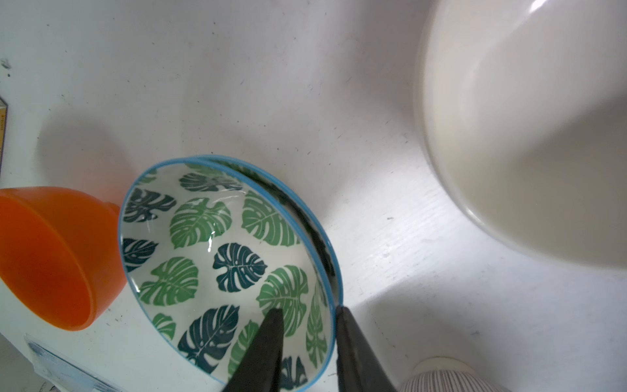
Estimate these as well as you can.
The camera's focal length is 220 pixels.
TCP to the cream bowl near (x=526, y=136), side/vertical/depth components? (in centimetres) A rough figure will do. right by 10 centimetres, up by 6 centimetres, forward by 4 centimetres
Please report the left/right offset of the green leaf bowls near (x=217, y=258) from the gripper. (in centimetres) A rough figure will do. left by 6 centimetres
The green leaf bowls: how far in front of the fingers, along the direction the hand points? (in centimetres) A rough figure will do. 6 centimetres
